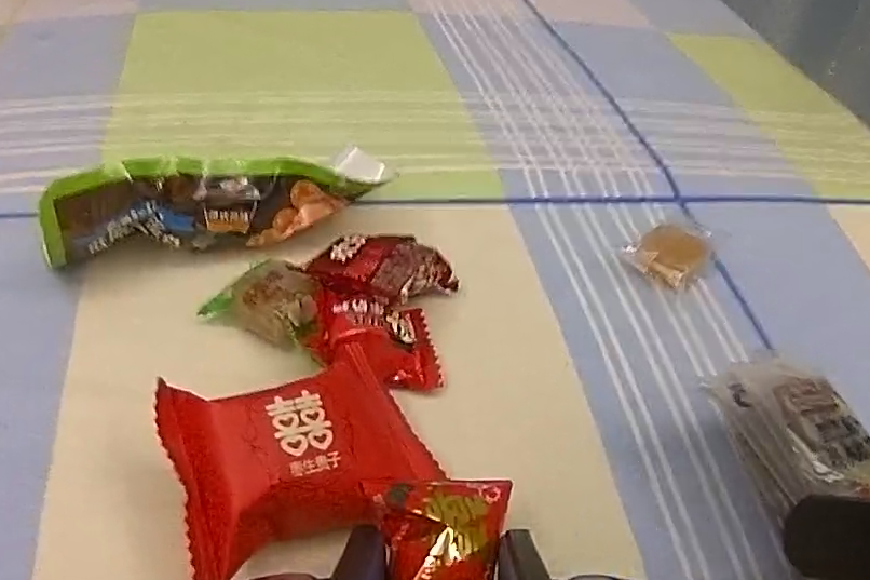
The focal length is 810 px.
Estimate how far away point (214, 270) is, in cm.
24.6
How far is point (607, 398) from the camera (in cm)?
23.2
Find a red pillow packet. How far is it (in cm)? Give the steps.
Pixel: (277, 463)
Opposite edges: (183, 485), (412, 428)
Size in pixels = sqrt((412 - 183)^2 + (485 - 428)^2) = 236 px
Physical size ≈ 5.3 cm
Distance = focal length * physical size / size in pixels = 810 * 5.3 / 236 = 18.2 cm
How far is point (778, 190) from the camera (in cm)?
33.1
